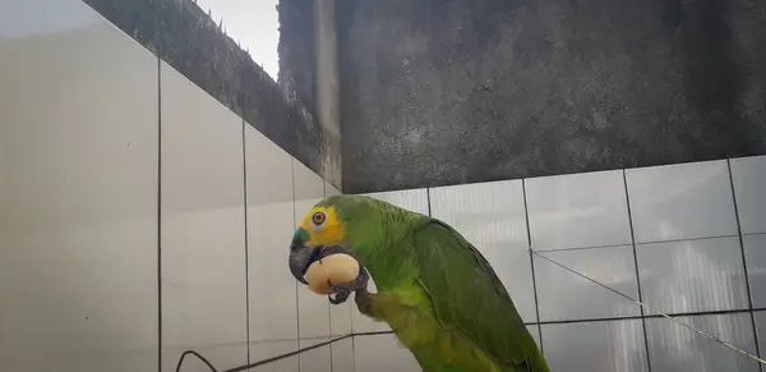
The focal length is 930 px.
[request] nearer the camera? the point at column 110, row 1 or the point at column 0, row 198
[reply] The point at column 0, row 198
[request] What depth would a depth sensor at the camera report for the food held in claw at column 331, row 272?
[reply] 25.8 inches
[request] Okay, the point at column 404, row 242 versus the point at column 45, row 17: which one's closer to the camera?
[reply] The point at column 45, row 17
[request] From the food held in claw at column 331, row 272, how far is the point at column 0, row 198?
[reply] 8.9 inches
[request] The point at column 110, row 1 is how far from the point at column 404, row 242?
[reply] 10.9 inches
